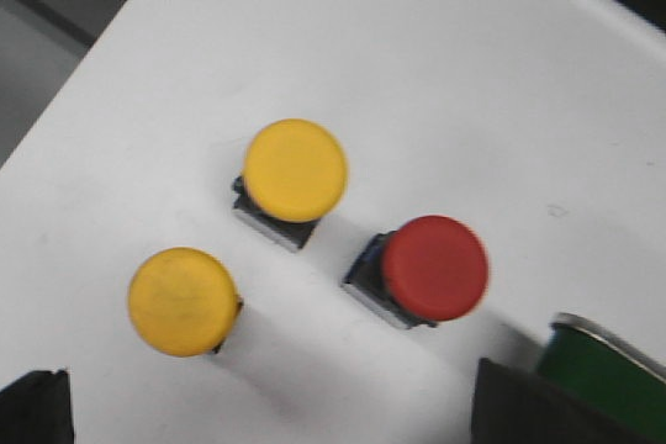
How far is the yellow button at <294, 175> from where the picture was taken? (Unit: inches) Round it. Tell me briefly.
8 inches, roughly.
